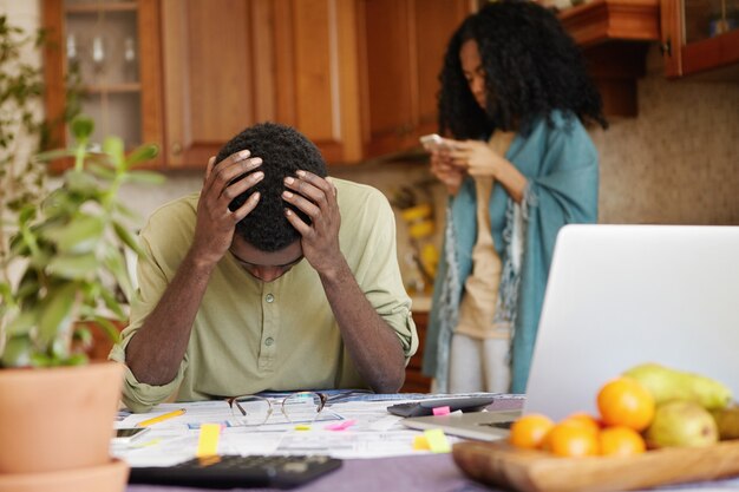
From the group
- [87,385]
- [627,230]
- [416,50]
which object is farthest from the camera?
[416,50]

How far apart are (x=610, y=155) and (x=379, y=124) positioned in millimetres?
1194

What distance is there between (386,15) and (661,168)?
56.2 inches

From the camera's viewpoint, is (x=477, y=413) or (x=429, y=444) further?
(x=477, y=413)

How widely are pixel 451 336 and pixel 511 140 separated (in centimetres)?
55

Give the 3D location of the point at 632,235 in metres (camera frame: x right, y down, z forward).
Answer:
(0.26, -0.01, 1.01)

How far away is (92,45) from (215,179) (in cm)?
282

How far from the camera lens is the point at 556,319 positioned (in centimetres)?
102

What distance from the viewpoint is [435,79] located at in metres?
3.49

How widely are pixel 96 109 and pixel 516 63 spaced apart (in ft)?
6.87

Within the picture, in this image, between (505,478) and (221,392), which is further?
(221,392)

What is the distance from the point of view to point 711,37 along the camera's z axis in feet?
7.18

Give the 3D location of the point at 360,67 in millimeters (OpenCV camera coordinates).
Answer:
(-35, -706, 4098)

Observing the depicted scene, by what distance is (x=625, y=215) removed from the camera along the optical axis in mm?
2887

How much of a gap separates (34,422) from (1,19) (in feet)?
10.9

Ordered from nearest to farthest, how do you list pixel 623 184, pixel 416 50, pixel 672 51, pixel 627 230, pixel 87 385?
1. pixel 87 385
2. pixel 627 230
3. pixel 672 51
4. pixel 623 184
5. pixel 416 50

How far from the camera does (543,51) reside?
2695 millimetres

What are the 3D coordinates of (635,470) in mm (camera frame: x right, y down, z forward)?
(225, 190, 875)

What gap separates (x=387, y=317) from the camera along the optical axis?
5.98ft

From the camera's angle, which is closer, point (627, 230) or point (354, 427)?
point (627, 230)

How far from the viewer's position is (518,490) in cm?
88

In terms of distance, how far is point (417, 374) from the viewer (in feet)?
11.4

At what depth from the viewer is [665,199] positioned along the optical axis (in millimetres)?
2746
